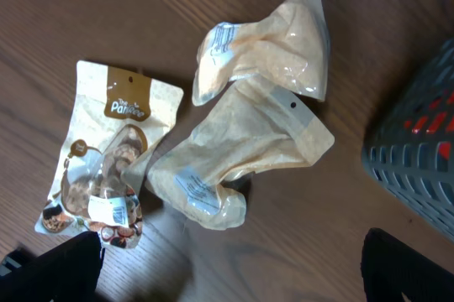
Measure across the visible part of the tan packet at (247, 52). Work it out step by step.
True size: about 16.4 cm
Opposite edges: (197, 54), (328, 49)
Apparent size = sqrt((328 - 197)^2 + (54 - 49)^2) = 131 px
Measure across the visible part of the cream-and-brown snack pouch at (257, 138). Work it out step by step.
True size: about 20.2 cm
Opposite edges: (184, 212), (298, 99)
Apparent size = sqrt((298 - 184)^2 + (212 - 99)^2) = 161 px
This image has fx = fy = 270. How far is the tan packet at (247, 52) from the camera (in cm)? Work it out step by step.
Distance = focal length * true size / apparent size = 270 * 16.4 / 131 = 33.8 cm
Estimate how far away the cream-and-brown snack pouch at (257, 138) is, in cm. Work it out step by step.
Distance = focal length * true size / apparent size = 270 * 20.2 / 161 = 33.9 cm
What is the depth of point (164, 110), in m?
0.333
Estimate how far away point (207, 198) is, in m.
0.319
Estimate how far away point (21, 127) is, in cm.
36.8
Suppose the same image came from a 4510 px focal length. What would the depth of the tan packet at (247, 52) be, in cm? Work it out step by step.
Distance = focal length * true size / apparent size = 4510 * 16.4 / 131 = 564.6 cm
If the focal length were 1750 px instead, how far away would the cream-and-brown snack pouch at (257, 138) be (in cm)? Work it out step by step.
Distance = focal length * true size / apparent size = 1750 * 20.2 / 161 = 219.6 cm
